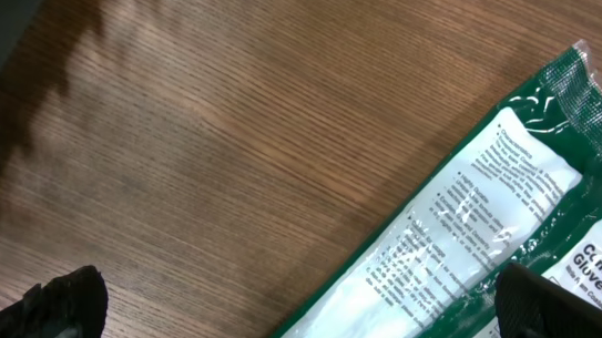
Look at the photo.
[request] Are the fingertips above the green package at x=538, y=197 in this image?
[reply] No.
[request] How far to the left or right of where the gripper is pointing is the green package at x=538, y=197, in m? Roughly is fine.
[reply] It comes to 0.11 metres right.
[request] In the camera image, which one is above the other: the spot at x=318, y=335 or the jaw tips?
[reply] The jaw tips appear above the spot at x=318, y=335 in the camera image.
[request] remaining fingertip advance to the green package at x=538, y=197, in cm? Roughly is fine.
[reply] About 8 centimetres along the axis.
